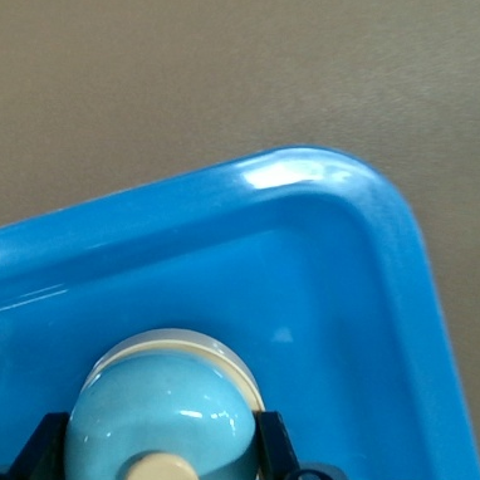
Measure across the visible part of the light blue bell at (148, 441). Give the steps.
Real span ~ 5.4 cm
Opposite edges: (66, 440), (255, 444)
Apparent span = sqrt((255 - 66)**2 + (444 - 440)**2) = 189 px
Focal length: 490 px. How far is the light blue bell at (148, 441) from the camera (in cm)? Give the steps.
Distance = focal length * real span / apparent span = 490 * 5.4 / 189 = 14.0 cm
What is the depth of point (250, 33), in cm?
16.8
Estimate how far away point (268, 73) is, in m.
0.169
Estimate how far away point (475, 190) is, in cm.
17.1
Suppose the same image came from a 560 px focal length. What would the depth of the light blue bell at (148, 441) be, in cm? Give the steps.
Distance = focal length * real span / apparent span = 560 * 5.4 / 189 = 16.0 cm
